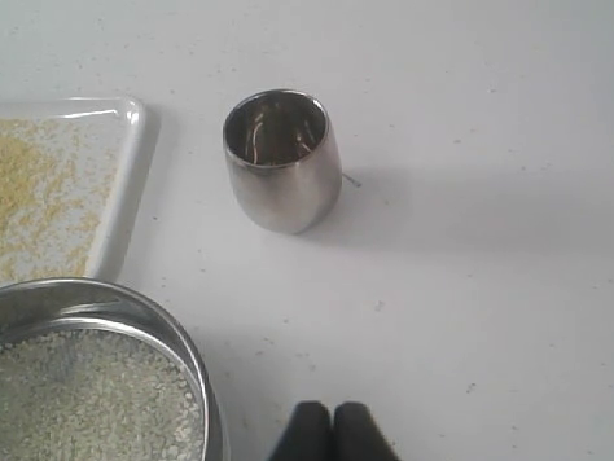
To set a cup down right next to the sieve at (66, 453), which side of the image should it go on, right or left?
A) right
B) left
B
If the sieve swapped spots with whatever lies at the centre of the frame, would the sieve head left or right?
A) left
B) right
B
